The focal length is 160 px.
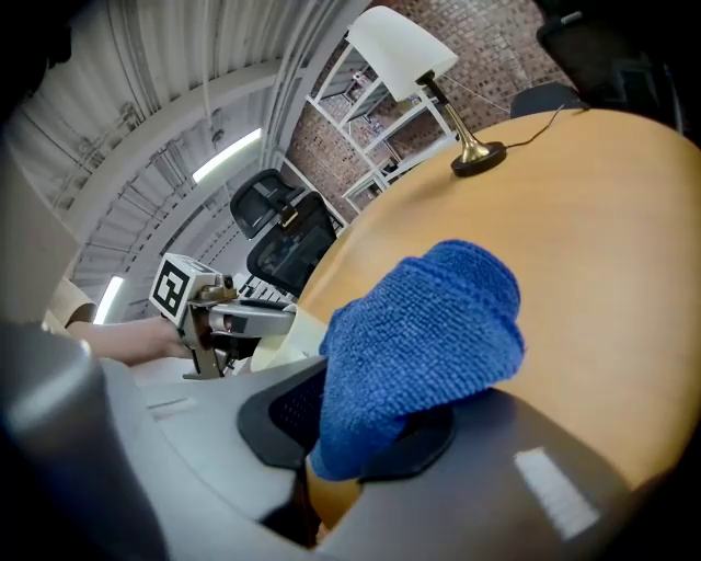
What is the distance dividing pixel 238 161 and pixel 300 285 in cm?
327.7

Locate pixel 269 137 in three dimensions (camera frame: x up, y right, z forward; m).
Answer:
(2.522, -1.504, 2.303)

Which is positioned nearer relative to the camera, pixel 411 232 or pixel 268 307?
pixel 268 307

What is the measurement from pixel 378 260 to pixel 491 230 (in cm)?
19.3

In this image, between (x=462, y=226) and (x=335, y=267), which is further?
(x=335, y=267)

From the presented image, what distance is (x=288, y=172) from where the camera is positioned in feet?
10.922

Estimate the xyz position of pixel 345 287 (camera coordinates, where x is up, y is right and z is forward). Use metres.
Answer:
(-0.025, -0.014, 0.332)

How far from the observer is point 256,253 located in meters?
0.577

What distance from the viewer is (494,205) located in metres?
0.178

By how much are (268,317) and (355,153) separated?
2.969 metres

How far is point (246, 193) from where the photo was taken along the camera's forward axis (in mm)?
538

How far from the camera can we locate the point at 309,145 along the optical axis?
2572 millimetres

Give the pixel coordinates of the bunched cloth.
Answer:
(422, 340)

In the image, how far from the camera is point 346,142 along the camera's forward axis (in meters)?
2.228

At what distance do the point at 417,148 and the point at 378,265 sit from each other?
92.35 inches

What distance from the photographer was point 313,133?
2.309m

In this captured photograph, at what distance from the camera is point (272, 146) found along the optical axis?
266.8cm

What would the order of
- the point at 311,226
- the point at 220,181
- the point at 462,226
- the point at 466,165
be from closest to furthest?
the point at 462,226, the point at 466,165, the point at 311,226, the point at 220,181
